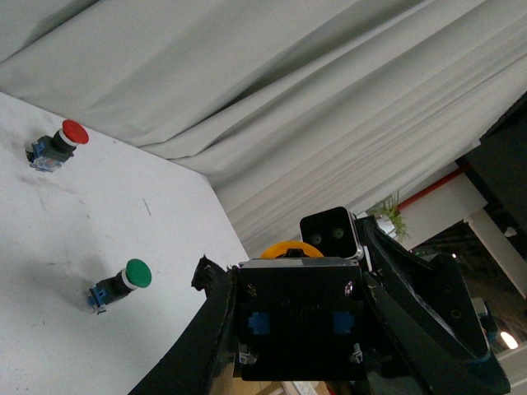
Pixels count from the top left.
### If you spun the picture half a turn, which of the cap at x=137, y=271 or the red button at x=74, y=131 would sit lower in the frame?
The red button

### Would the cap at x=137, y=271 be right of centre in a horizontally flipped copy of this image?
Yes

